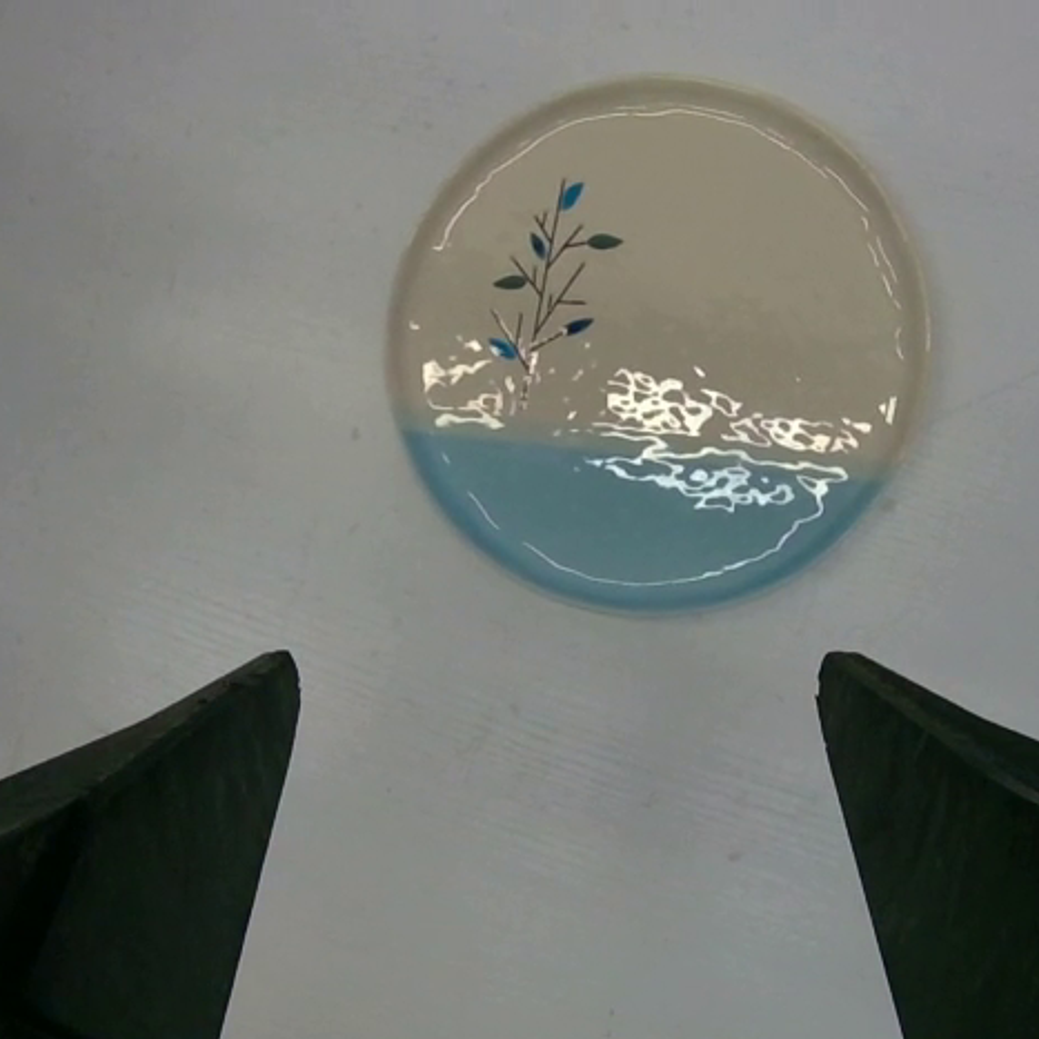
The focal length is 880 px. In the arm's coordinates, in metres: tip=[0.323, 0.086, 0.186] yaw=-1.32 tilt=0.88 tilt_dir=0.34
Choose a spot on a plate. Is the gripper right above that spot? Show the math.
Plate: at (659, 332)
Spot straight below the gripper: (612, 618)
Error right in the image ≈ 0.020 m
Error up in the image ≈ 0.110 m
Image right, in the arm's axes = (cos(yaw), sin(yaw)) = (cos(-1.32), sin(-1.32)) = (0.248, -0.969)
Image up, in the arm's axes = (-sin(yaw), cos(yaw)) = (0.969, 0.248)
Move = error right × image right + error up × image up = 0.020 × (0.248, -0.969) + 0.110 × (0.969, 0.248) = (0.112, 0.008) m
New position = tip + move = (0.323, 0.086) + (0.112, 0.008) = (0.435, 0.094) m
Length of the move = √(0.112² + 0.008²) = 0.112 m
Lined up (within 0.02 m)? 0.112 ≥ 0.02, so no
